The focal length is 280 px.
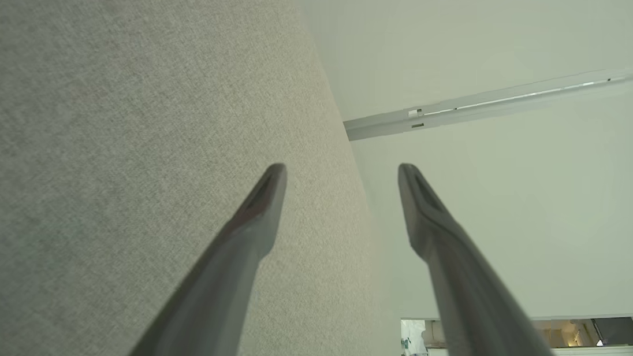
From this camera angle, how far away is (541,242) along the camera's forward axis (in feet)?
2.997

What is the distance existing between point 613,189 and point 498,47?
561mm

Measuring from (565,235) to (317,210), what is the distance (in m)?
0.987

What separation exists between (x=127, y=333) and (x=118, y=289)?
2.4cm

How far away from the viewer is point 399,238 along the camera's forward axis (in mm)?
1068

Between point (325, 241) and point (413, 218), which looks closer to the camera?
point (413, 218)

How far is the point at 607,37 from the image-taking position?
541 millimetres

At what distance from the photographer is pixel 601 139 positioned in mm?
674

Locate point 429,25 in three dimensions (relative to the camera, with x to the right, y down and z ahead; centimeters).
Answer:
(26.4, -35.7, 61.8)

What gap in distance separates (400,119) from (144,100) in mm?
728

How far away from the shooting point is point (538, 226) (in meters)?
0.880

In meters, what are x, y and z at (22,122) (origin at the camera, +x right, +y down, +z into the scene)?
(-0.115, -0.021, 0.108)

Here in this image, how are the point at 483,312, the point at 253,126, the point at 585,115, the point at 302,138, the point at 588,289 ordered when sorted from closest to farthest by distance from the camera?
the point at 483,312 → the point at 253,126 → the point at 302,138 → the point at 585,115 → the point at 588,289

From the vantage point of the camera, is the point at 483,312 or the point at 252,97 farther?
the point at 252,97

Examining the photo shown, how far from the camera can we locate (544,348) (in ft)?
0.173

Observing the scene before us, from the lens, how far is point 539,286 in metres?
1.027

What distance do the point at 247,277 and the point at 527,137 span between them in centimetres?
89.1

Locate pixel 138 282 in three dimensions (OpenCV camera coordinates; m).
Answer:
(-0.090, 0.053, 0.147)

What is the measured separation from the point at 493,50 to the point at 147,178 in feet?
2.479

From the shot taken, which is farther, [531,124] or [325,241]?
[531,124]

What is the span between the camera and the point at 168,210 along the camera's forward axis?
0.531 ft

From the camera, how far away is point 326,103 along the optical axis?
1.338ft

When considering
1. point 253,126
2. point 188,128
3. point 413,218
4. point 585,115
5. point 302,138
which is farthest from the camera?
point 585,115
